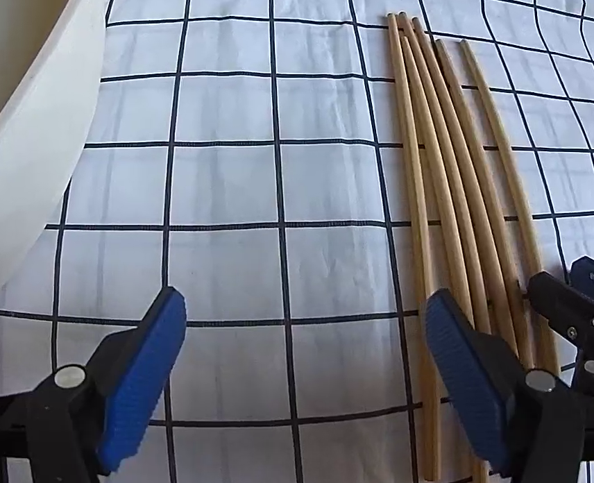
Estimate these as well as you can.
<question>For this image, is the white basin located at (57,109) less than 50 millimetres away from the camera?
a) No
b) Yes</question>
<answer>a)</answer>
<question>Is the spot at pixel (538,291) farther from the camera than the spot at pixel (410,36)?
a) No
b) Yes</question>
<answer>a)</answer>
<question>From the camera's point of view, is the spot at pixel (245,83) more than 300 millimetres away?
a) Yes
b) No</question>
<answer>b)</answer>
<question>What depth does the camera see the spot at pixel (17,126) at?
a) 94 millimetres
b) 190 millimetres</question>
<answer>a)</answer>
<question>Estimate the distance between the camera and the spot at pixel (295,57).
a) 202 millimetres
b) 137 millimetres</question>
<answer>a)</answer>
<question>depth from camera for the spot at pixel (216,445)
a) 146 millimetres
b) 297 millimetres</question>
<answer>a)</answer>
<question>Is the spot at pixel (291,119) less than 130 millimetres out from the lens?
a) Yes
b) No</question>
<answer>b)</answer>
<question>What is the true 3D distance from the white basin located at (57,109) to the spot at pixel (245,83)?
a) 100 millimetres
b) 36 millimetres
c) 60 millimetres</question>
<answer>a)</answer>
